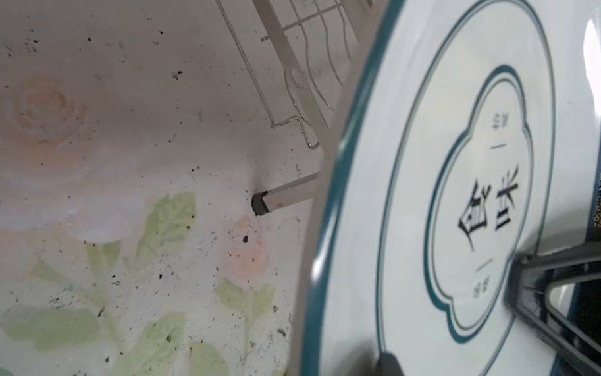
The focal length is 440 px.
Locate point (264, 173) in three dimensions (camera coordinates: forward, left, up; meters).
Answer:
(0.362, 0.027, 0.013)

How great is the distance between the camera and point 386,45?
0.211ft

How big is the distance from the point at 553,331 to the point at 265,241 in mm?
223

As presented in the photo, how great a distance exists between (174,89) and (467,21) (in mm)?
251

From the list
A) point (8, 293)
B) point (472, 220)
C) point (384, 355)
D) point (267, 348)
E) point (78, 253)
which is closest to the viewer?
point (384, 355)

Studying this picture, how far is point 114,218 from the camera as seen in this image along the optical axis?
271 mm

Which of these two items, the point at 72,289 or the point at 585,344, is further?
the point at 72,289

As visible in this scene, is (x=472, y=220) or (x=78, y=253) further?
(x=78, y=253)

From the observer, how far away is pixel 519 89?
13.3 centimetres

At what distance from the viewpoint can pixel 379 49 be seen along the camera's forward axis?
64 mm

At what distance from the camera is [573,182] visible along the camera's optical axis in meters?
0.173

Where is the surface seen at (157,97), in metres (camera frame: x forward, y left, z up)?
(0.303, 0.094, 0.059)

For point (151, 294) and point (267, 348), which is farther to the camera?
point (267, 348)

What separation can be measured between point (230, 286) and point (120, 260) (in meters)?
0.078

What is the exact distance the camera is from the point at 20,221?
0.778 ft

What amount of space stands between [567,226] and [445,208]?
0.316 feet

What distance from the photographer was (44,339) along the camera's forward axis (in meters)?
0.237

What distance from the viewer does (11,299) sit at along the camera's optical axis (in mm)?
230

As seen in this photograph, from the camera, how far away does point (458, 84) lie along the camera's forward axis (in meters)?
0.103

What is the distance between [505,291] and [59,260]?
215 mm

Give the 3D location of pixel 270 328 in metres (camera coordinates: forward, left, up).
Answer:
(0.339, 0.020, -0.092)

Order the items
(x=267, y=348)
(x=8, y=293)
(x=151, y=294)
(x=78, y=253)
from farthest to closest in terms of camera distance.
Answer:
(x=267, y=348)
(x=151, y=294)
(x=78, y=253)
(x=8, y=293)

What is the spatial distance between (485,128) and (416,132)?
0.147ft
